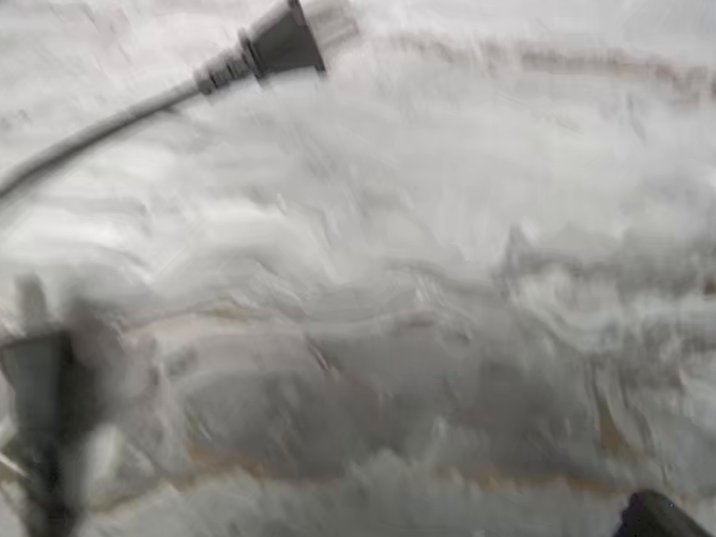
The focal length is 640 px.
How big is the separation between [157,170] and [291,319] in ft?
0.24

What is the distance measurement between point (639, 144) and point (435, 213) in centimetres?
7.0

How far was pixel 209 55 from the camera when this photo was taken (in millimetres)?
241

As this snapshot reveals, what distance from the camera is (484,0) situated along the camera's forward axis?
0.25 m

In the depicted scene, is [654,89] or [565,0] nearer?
[654,89]

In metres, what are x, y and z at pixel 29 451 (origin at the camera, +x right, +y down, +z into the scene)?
(-0.083, 0.042, 0.164)

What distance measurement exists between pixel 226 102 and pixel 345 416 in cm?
11.6

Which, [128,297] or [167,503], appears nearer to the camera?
[167,503]

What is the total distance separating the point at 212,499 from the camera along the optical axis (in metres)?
0.16

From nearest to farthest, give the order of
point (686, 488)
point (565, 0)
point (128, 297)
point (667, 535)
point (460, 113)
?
point (667, 535)
point (686, 488)
point (128, 297)
point (460, 113)
point (565, 0)

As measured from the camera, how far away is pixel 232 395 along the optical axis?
17.6 cm

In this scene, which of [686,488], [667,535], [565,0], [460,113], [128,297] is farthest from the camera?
[565,0]

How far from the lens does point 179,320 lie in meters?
0.19

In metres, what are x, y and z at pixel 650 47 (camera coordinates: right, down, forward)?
(0.104, -0.075, 0.230)

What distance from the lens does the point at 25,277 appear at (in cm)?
19.8

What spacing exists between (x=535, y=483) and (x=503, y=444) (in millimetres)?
10

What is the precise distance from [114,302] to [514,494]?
0.12m

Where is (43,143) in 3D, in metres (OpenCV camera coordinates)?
(-0.116, -0.043, 0.224)

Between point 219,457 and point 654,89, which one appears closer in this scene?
point 219,457

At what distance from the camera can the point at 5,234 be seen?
20.5 cm

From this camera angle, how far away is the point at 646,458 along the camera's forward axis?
16.4 cm

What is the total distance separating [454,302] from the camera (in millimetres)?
186

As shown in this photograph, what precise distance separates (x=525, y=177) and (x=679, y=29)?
0.09 m
